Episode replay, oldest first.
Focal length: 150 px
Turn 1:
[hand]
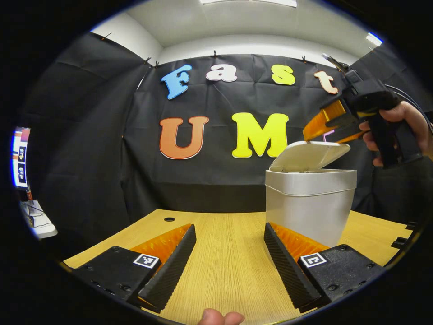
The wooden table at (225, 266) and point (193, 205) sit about 52 cm from each other.
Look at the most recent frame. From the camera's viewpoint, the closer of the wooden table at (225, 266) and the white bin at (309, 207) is the white bin.
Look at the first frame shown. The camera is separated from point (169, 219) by 63 cm.
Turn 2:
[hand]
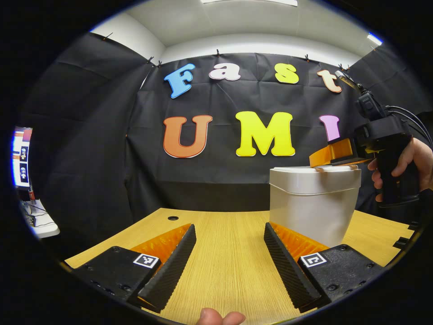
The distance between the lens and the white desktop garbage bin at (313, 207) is 21 cm.
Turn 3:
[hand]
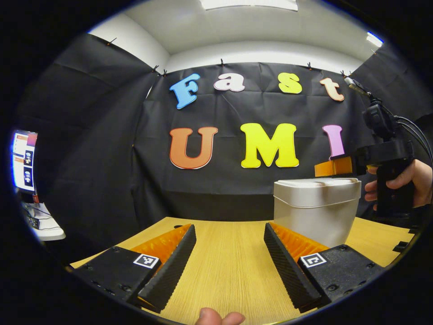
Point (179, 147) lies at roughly 85 cm from the camera.
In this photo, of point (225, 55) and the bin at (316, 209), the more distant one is point (225, 55).
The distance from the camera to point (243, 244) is 46 cm.
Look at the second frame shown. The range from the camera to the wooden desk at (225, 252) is 35 cm.
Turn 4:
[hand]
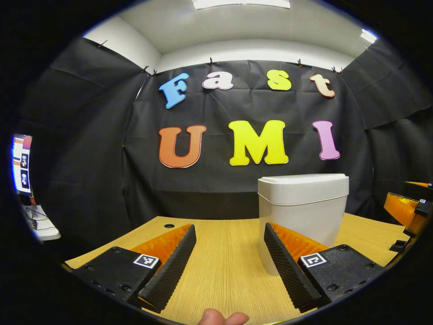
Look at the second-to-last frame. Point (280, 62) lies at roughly 85 cm from the camera.
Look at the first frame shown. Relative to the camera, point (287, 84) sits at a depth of 77 cm.
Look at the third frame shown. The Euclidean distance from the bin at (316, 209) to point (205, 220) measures 68 cm.
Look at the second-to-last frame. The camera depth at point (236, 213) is 75 cm.
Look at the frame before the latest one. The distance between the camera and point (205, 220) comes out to 78 cm.
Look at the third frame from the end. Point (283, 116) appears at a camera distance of 74 cm.
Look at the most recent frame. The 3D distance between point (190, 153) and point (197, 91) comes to 49 cm.
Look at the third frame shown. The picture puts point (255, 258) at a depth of 35 cm.
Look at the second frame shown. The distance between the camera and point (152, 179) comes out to 81 cm.
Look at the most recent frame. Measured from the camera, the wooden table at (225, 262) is 33 cm away.
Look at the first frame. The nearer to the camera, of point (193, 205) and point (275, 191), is point (275, 191).
